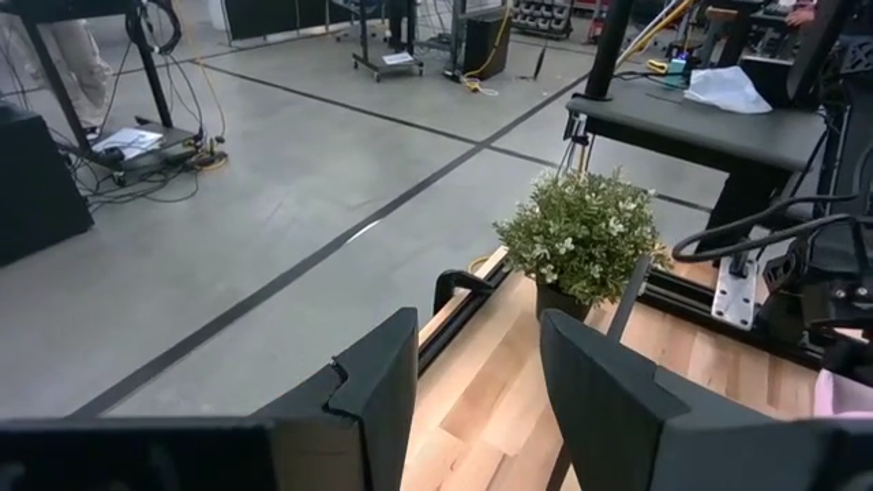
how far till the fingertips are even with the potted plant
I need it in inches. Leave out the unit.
13.9

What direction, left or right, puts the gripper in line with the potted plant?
right

